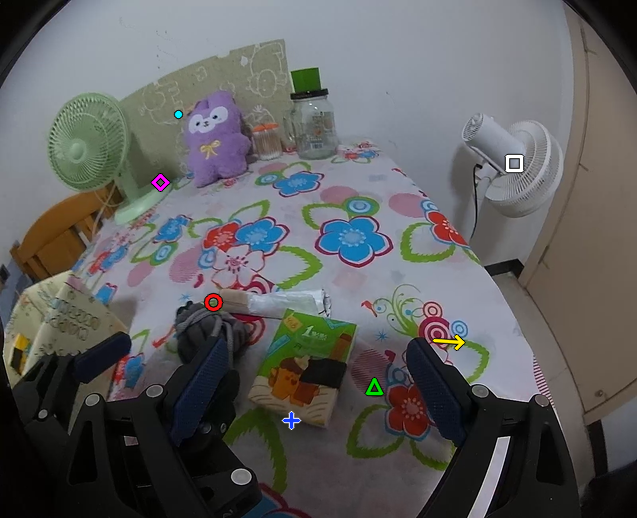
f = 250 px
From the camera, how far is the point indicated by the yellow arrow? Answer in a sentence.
In camera coordinates, the point indicated by the yellow arrow has a depth of 160 millimeters.
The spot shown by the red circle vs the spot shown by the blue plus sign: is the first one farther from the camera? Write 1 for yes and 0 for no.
1
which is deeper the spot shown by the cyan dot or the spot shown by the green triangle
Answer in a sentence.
For the spot shown by the cyan dot versus the spot shown by the green triangle, the deeper object is the spot shown by the cyan dot.
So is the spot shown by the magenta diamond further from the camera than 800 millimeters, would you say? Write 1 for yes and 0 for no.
0
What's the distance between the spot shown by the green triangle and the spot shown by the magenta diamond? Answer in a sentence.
The estimated distance from the spot shown by the magenta diamond to the spot shown by the green triangle is 627 millimeters.
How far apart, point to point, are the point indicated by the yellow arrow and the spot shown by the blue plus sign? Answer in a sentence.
The point indicated by the yellow arrow and the spot shown by the blue plus sign are 138 millimeters apart.
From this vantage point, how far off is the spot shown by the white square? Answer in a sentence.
The depth of the spot shown by the white square is 407 millimeters.
